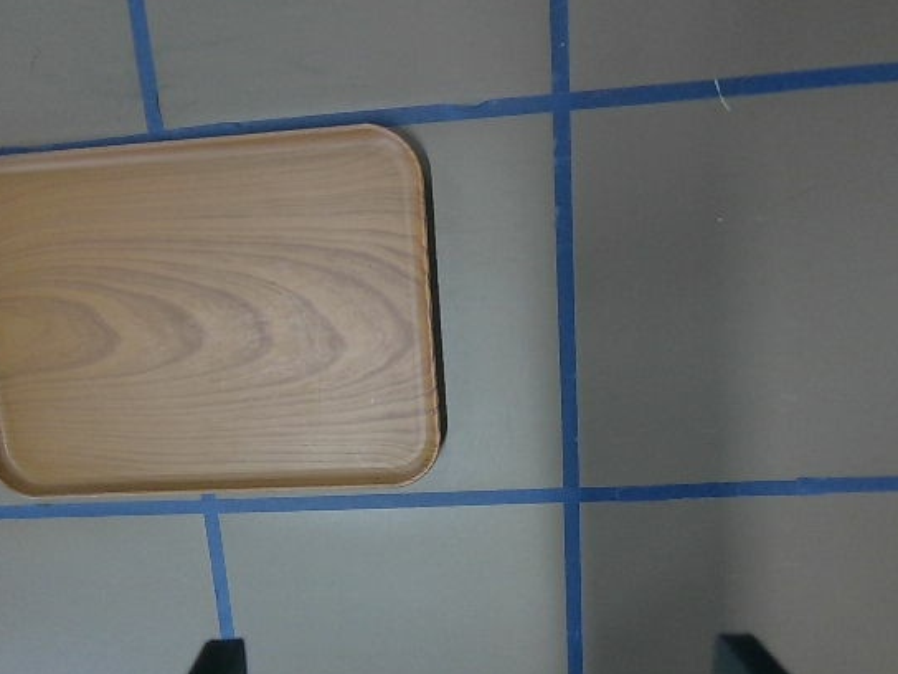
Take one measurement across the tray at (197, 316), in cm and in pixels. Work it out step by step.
True size ~ 22.2 cm
Edge pixels: (176, 142), (204, 490)
Size in pixels = sqrt((204 - 176)**2 + (490 - 142)**2) = 349 px
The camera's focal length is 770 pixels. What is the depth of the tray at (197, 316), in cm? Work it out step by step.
Depth = focal length * true size / size in pixels = 770 * 22.2 / 349 = 49.0 cm
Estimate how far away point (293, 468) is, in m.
0.501
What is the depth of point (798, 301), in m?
0.447
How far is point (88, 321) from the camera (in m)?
0.491
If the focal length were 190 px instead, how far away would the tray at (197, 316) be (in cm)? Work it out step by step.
Depth = focal length * true size / size in pixels = 190 * 22.2 / 349 = 12.1 cm
